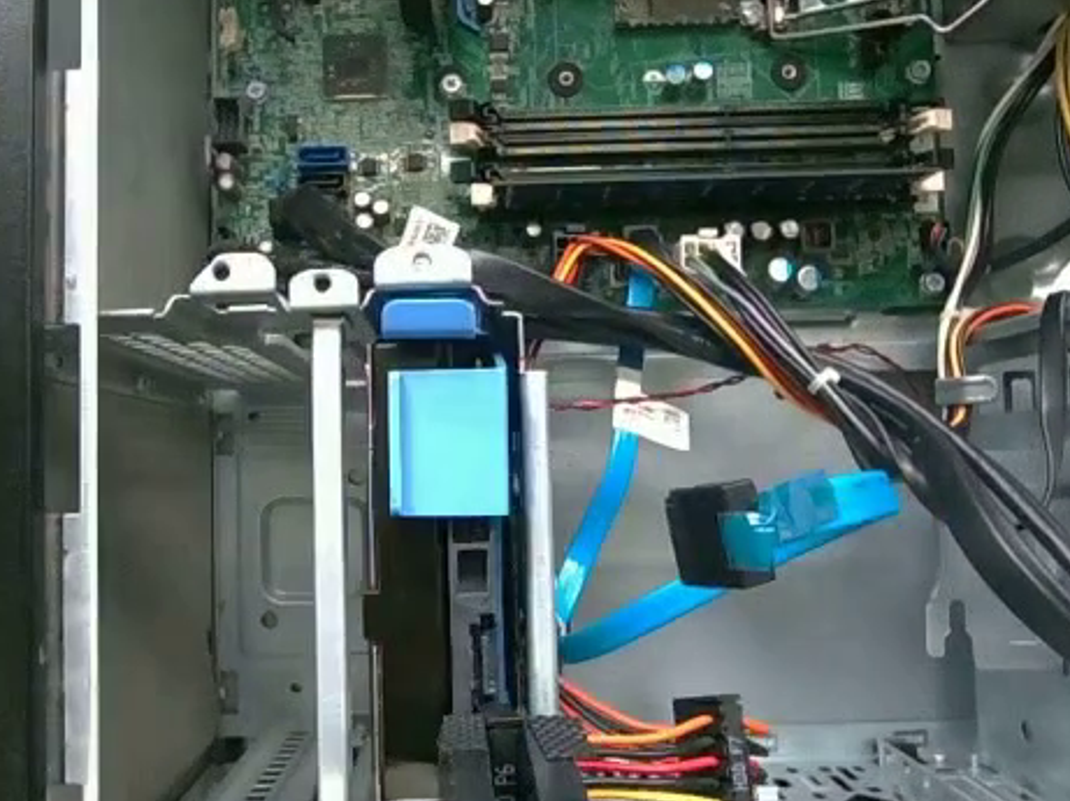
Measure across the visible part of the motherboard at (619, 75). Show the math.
Actual span ≈ 24.2 cm
Edge pixels: (214, 75), (936, 75)
Apparent span = 936 − 214 = 722 px
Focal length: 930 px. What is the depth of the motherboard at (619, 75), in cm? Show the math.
Depth = focal length × actual span ÷ apparent span = 930 × 24.2 ÷ 722 = 31.2 cm
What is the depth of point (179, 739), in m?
0.256
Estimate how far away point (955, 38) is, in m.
0.313
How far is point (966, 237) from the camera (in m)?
0.298
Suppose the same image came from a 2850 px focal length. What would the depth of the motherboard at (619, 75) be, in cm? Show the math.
Depth = focal length × actual span ÷ apparent span = 2850 × 24.2 ÷ 722 = 95.5 cm
